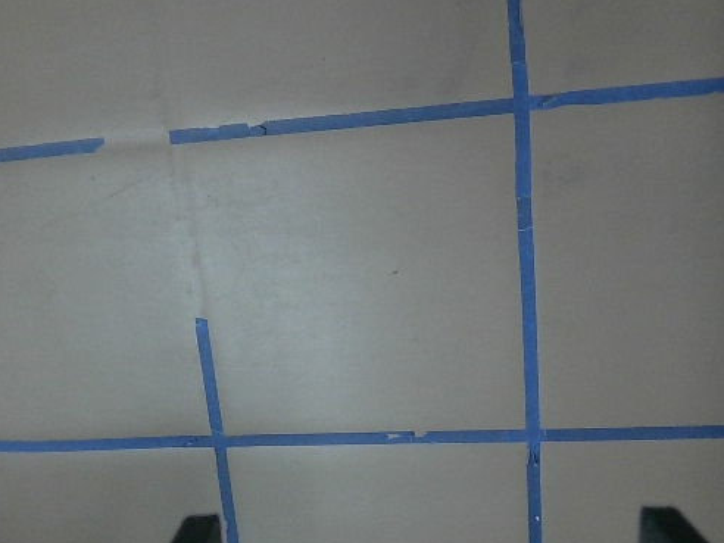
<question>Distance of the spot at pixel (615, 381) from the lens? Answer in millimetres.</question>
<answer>485 millimetres</answer>
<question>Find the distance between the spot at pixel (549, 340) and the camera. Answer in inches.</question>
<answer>19.1 inches</answer>
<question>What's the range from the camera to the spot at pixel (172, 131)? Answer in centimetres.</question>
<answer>49.8 centimetres</answer>
